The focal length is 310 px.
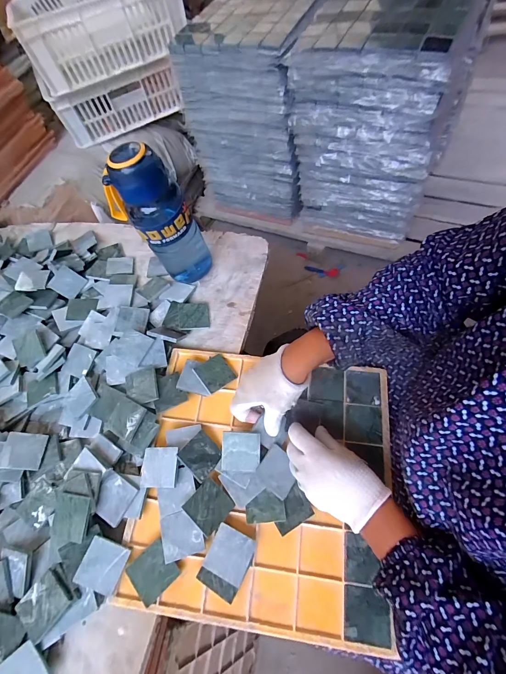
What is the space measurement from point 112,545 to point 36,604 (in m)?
0.096

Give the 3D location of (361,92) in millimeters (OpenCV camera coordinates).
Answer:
(238, -535, 681)

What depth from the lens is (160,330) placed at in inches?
20.32

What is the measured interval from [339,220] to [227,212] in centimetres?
45.0

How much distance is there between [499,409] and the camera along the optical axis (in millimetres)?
234

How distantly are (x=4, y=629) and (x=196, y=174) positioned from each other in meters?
1.332

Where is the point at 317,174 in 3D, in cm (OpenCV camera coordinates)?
(18.8, -47.7, 91.2)

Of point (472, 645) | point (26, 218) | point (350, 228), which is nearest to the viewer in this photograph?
point (472, 645)

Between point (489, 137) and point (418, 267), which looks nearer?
point (418, 267)

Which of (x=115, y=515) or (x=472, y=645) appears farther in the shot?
(x=115, y=515)

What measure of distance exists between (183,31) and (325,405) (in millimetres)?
1115

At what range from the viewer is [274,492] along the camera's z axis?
1.290 ft

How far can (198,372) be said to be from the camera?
0.464 metres

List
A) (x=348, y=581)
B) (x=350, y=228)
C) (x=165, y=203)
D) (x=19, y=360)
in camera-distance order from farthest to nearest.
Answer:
(x=350, y=228)
(x=19, y=360)
(x=165, y=203)
(x=348, y=581)

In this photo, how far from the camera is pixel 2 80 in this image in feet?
2.682

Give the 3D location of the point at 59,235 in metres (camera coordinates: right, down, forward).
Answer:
(-0.451, -0.237, 0.727)

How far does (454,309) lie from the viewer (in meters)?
0.340

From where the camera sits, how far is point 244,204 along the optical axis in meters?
1.151

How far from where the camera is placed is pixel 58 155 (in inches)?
38.39

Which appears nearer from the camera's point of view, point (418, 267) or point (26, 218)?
point (418, 267)

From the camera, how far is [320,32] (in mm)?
709

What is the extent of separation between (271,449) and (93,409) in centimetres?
27.3

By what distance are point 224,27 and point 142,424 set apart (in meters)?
1.088
